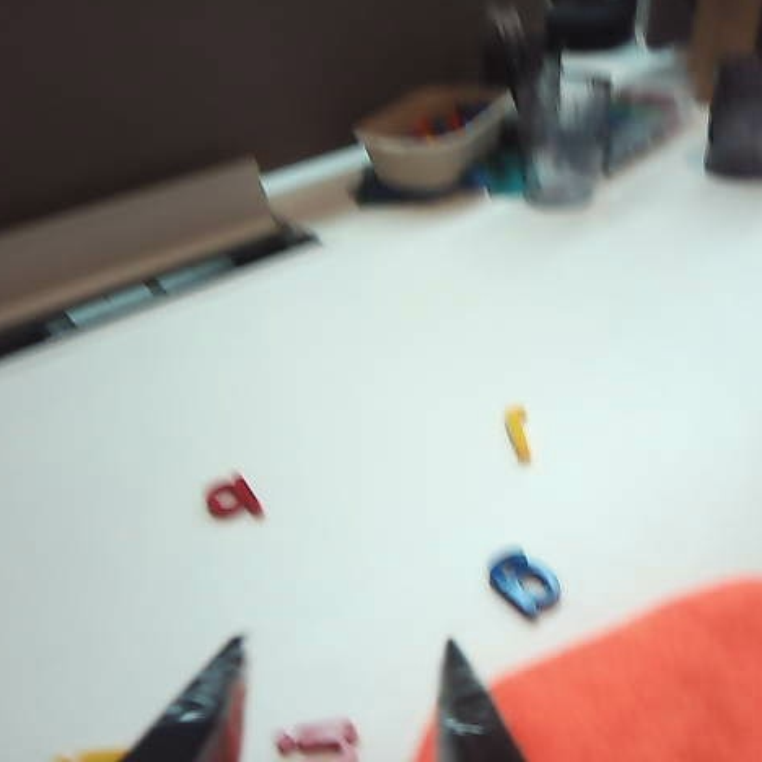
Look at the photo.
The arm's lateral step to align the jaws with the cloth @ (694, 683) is 0.105 m to the right.
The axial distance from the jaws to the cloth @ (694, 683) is 0.108 m.
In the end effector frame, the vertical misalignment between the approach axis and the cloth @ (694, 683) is 0.138 m down.
